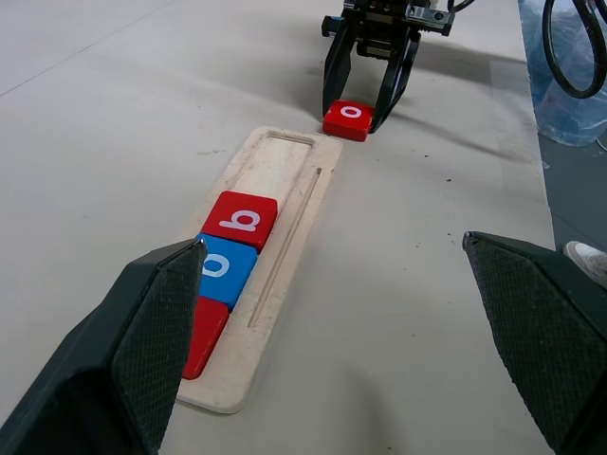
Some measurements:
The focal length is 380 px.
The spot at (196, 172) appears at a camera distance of 224 mm.
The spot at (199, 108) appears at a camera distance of 272 mm.
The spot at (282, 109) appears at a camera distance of 273 mm.
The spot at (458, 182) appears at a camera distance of 225 mm.
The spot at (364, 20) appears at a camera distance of 264 mm.
